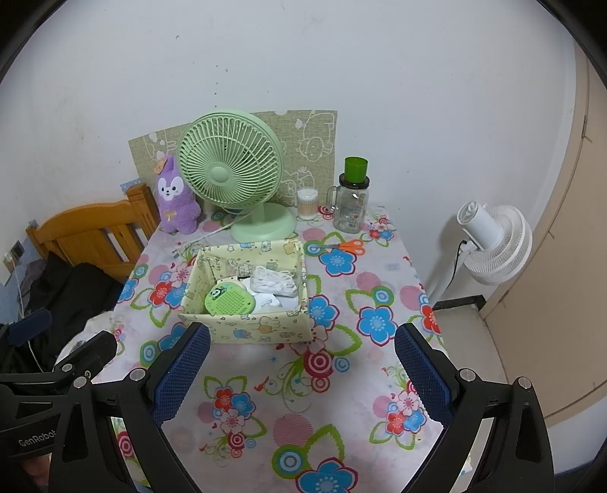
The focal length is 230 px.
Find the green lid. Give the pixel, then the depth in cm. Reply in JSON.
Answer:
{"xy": [356, 170], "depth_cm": 47.1}

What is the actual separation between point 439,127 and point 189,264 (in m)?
0.778

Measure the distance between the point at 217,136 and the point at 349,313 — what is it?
390mm

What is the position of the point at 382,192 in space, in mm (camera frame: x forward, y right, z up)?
(667, 247, 207)

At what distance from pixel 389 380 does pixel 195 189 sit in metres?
0.504

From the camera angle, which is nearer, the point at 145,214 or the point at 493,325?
the point at 145,214

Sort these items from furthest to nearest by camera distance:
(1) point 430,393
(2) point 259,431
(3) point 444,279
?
(3) point 444,279
(2) point 259,431
(1) point 430,393

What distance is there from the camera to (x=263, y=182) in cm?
40.8

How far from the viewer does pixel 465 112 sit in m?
0.460

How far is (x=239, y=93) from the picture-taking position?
44.8 cm

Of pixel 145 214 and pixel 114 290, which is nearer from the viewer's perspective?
pixel 145 214

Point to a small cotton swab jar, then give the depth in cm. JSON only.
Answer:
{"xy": [307, 203], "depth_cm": 59.4}

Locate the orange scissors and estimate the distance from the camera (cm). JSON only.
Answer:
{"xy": [343, 246], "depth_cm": 55.2}

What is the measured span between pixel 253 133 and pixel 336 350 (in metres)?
0.388

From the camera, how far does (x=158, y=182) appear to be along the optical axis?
1.754 feet

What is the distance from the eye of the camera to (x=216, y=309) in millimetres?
373

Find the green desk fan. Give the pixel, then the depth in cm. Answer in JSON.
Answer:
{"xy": [231, 171], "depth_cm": 37.7}

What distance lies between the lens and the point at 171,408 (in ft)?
0.219

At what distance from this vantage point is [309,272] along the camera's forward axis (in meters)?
0.495

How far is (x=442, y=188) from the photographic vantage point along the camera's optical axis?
0.651 meters

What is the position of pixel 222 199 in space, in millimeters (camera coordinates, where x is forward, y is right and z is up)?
(435, -157, 119)

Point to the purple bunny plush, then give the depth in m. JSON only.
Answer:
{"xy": [175, 201], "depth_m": 0.542}
